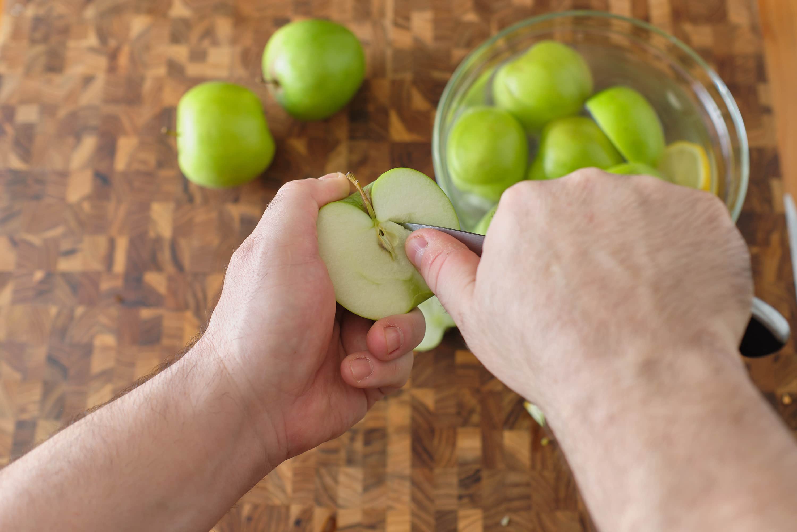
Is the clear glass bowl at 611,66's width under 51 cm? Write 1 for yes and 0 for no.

1

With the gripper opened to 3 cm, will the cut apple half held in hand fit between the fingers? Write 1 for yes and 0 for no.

0

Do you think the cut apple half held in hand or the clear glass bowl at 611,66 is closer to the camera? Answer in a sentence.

Between the cut apple half held in hand and the clear glass bowl at 611,66, the one more in the foreground is the cut apple half held in hand.

